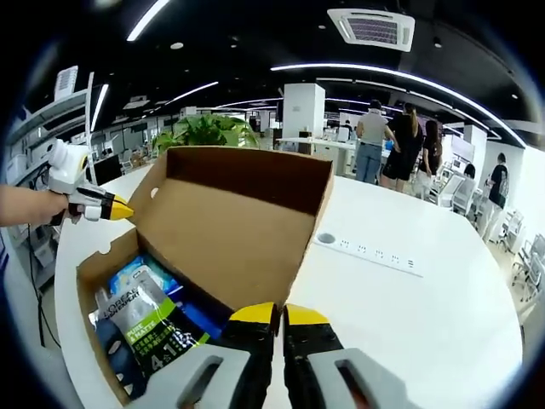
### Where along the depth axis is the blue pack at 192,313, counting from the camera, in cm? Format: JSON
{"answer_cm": 16.6}

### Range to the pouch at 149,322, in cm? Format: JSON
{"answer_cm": 13.0}

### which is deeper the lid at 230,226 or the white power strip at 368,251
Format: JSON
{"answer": "white power strip"}

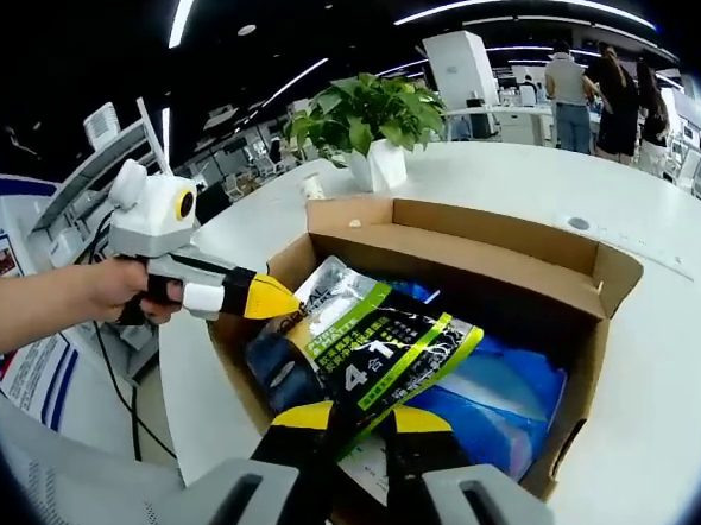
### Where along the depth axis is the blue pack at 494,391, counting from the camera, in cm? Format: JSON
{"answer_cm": 10.8}

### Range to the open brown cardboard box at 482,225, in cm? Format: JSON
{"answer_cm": 27.1}

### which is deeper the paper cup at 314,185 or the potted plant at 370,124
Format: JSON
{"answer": "paper cup"}

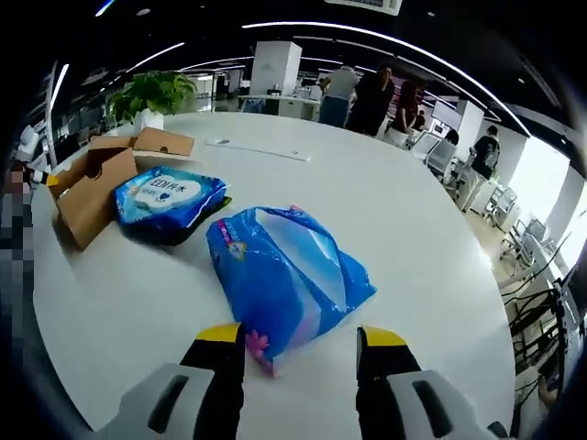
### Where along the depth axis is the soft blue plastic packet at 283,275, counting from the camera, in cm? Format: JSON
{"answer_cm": 11.1}

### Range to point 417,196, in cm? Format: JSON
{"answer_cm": 39.8}

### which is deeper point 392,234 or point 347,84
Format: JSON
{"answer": "point 347,84"}

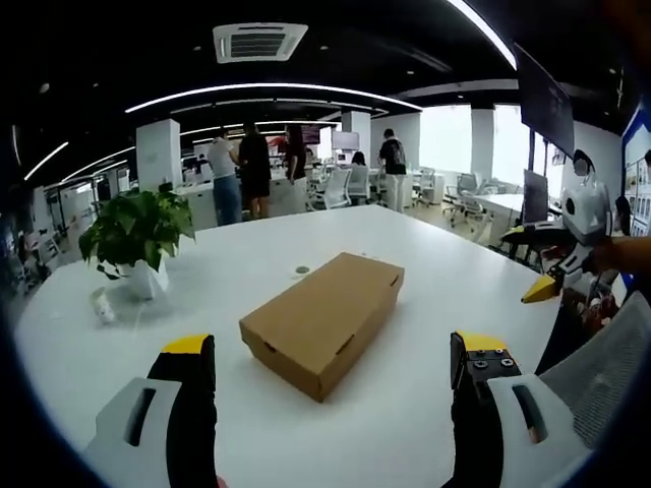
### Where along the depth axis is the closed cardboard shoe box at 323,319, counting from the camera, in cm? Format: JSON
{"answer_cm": 30.0}

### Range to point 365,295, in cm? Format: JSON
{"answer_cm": 35.2}

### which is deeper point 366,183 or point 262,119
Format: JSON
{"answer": "point 262,119"}

